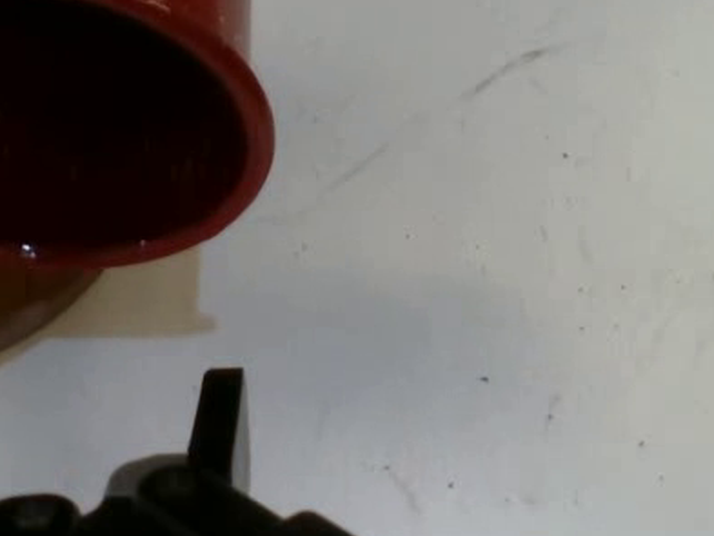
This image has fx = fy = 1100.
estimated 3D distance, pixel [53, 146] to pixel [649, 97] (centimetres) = 18
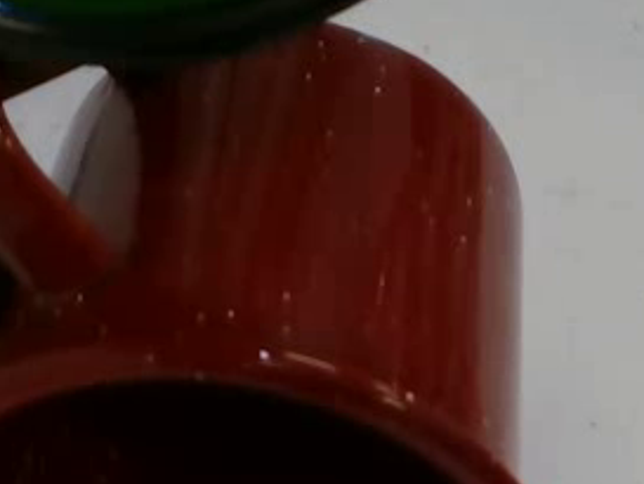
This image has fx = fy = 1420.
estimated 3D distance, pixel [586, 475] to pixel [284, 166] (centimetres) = 13
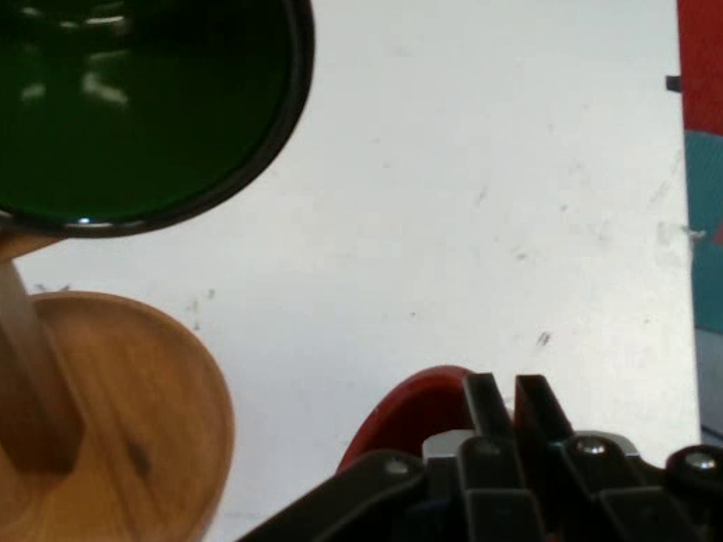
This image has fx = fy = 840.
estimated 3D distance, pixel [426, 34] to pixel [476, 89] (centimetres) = 6
